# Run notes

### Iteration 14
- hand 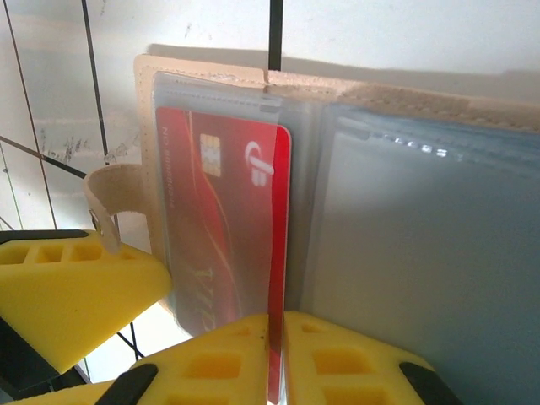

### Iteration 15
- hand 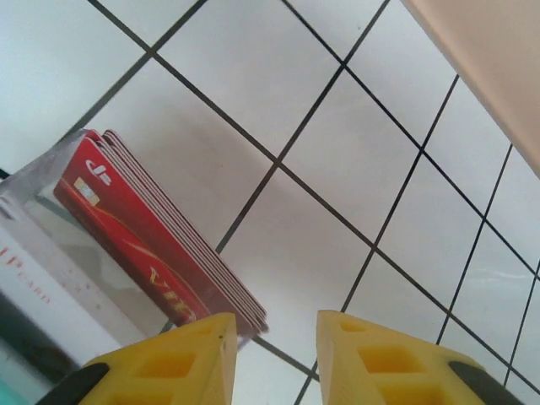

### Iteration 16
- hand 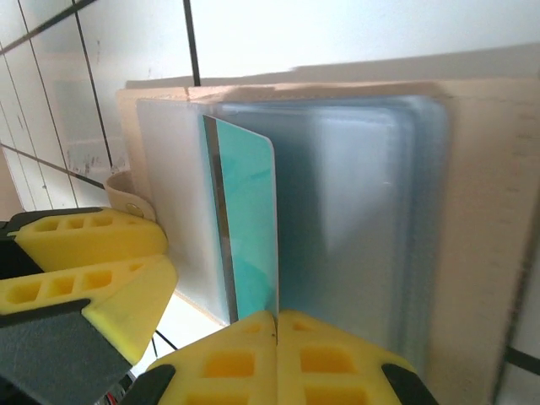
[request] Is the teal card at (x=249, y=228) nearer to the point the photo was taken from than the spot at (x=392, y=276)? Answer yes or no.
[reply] no
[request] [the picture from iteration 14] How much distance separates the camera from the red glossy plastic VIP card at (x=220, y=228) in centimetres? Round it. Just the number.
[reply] 10
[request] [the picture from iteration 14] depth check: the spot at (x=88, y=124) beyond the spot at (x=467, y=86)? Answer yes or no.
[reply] yes
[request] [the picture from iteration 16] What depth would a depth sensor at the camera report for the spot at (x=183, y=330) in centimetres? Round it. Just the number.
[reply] 19
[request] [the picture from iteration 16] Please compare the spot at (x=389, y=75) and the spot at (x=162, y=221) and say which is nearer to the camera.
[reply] spot at (x=389, y=75)
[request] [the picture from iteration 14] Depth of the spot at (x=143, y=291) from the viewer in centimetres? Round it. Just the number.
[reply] 13
